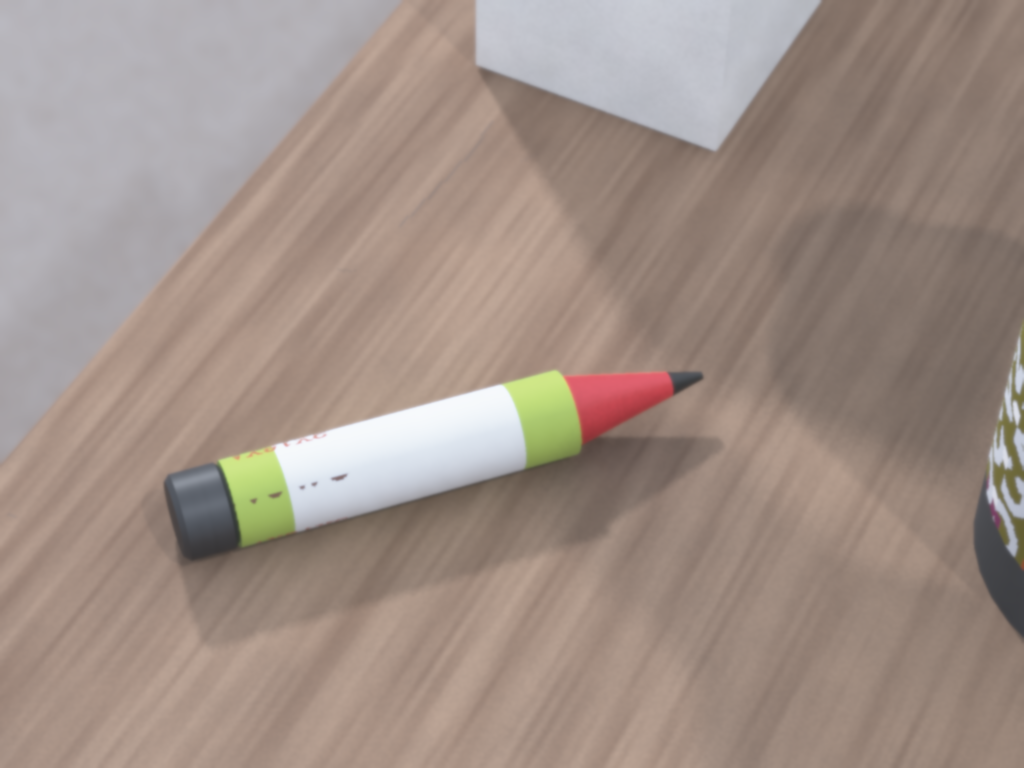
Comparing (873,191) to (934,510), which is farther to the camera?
(873,191)

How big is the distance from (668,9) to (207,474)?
0.133 meters

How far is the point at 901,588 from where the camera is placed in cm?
40.8

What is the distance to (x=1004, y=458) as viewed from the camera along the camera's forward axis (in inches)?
15.35

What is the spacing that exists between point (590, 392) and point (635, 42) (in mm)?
87

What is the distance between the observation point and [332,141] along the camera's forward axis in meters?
0.481

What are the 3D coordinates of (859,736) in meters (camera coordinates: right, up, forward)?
(0.057, -0.058, 0.388)

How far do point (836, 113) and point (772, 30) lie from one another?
0.072 ft

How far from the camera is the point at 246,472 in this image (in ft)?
1.323

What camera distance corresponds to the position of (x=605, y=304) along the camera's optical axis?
0.452 m

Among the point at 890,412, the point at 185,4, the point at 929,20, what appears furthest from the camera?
the point at 185,4

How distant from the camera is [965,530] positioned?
16.39 inches

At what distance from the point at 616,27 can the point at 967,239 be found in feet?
0.266

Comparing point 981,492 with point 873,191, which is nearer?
point 981,492

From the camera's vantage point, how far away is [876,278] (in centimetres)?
45.7

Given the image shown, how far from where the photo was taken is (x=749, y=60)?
0.477 m

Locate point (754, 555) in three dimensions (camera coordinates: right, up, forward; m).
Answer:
(0.042, -0.030, 0.412)
